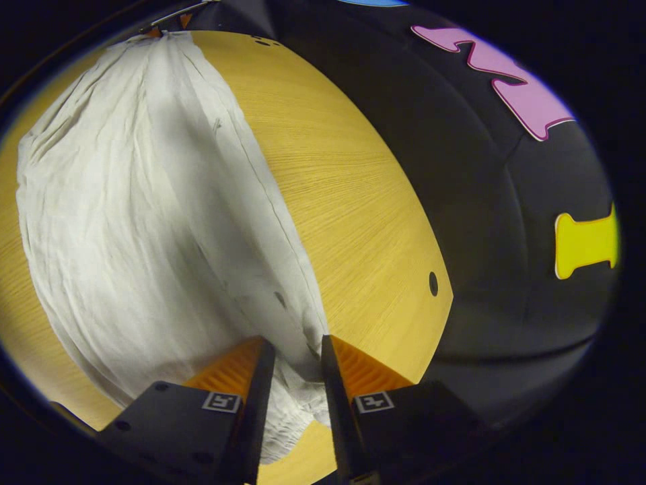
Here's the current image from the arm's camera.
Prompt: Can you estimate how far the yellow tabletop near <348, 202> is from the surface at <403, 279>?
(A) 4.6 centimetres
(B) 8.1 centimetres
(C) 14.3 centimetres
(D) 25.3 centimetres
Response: C

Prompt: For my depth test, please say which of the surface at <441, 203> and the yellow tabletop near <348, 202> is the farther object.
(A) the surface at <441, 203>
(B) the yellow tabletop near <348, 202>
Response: A

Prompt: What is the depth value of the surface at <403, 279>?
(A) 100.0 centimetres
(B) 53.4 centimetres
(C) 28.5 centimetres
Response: C

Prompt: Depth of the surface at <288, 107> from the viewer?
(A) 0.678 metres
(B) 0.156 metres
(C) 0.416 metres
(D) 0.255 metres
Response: D

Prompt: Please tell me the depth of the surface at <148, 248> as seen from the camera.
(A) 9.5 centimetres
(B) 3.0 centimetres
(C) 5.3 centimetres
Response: A

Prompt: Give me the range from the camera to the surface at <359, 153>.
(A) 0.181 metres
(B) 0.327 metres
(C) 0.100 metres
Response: B

